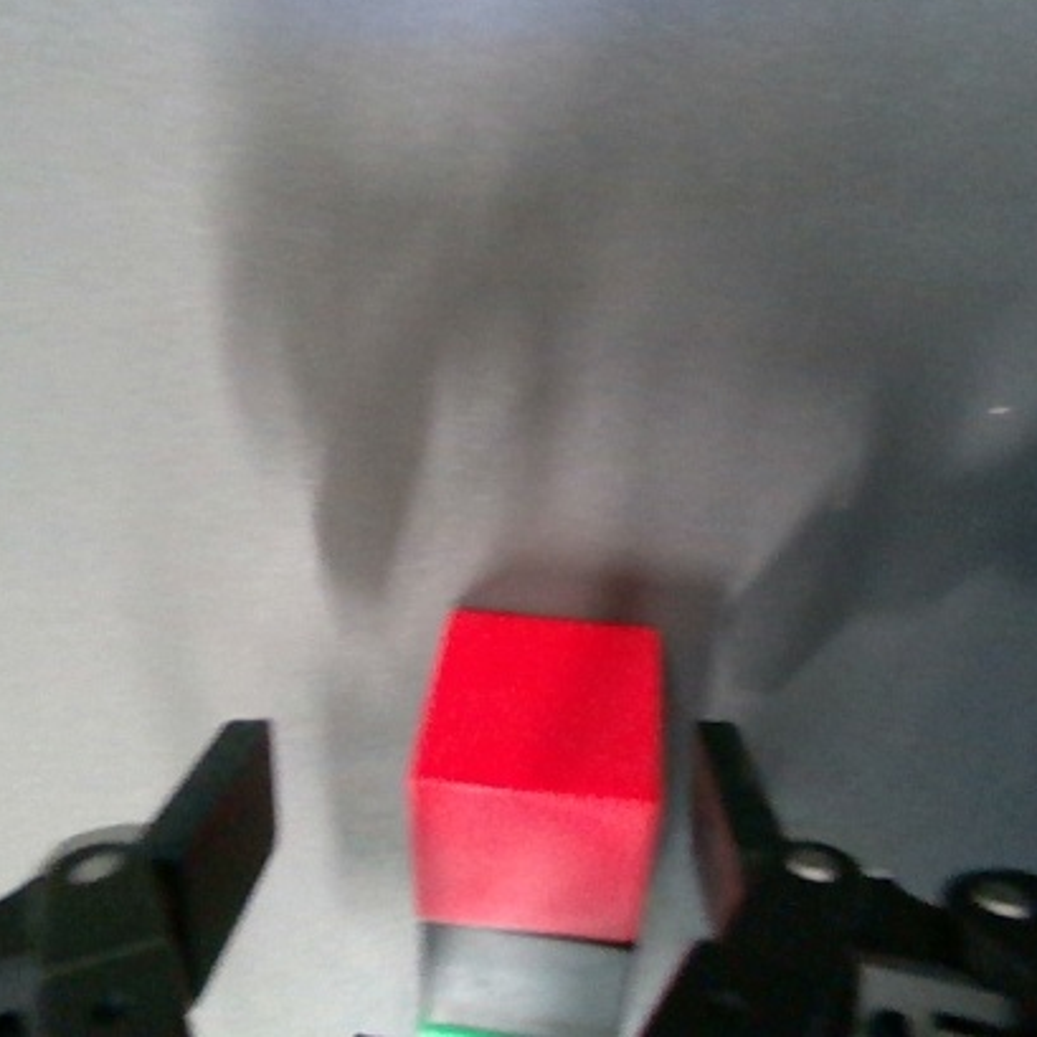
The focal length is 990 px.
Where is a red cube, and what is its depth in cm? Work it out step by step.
Position in the image: (536, 772)
Endpoints: (522, 928), (550, 620)
Span in pixels = √((550 − 522)² + (928 − 620)²) = 309 px
True span ≈ 4.6 cm
Distance from the camera = focal length × true span / span in pixels = 990 × 4.6 / 309 = 14.7 cm
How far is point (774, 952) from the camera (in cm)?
9.4
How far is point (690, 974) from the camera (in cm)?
8.7
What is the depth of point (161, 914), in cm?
10.9
